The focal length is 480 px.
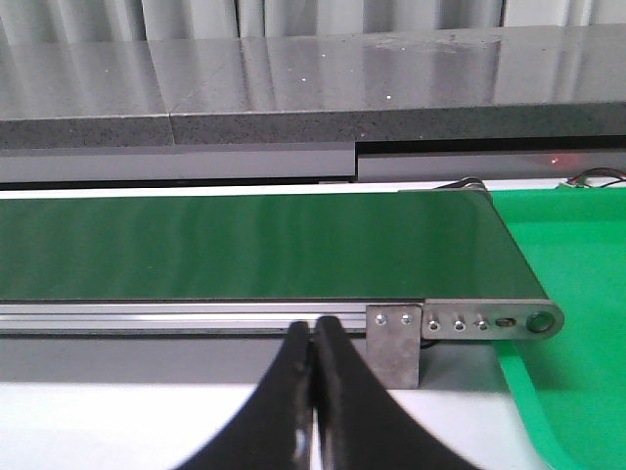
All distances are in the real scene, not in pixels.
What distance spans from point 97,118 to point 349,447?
0.596 meters

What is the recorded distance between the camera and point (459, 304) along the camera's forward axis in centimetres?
28.6

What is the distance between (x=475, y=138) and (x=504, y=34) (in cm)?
51.7

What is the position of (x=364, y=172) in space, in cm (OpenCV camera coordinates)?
(7.0, -6.5, 61.4)

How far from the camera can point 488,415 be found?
301mm

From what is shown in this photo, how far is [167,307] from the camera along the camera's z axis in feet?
0.997

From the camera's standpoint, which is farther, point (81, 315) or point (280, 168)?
point (280, 168)

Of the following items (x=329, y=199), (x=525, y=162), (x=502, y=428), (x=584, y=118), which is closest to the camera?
(x=502, y=428)

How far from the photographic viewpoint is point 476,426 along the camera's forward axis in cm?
29.5

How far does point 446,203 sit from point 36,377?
33.7 cm

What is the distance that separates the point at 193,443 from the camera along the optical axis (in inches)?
11.59

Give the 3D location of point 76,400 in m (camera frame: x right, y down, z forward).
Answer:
(-0.156, 0.119, 0.326)

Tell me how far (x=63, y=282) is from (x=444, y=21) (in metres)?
1.087

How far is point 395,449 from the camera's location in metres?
0.064

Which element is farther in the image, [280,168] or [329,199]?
[280,168]

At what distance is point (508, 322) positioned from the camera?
0.289 m

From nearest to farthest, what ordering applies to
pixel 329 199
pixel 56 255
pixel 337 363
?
1. pixel 337 363
2. pixel 56 255
3. pixel 329 199

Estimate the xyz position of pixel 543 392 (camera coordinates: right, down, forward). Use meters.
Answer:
(0.149, 0.107, 0.310)

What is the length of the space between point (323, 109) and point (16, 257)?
1.150 ft

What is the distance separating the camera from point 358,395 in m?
0.079

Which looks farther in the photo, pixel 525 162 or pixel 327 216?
pixel 525 162

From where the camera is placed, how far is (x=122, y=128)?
1.913 feet

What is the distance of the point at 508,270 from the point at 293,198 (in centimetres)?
18.5
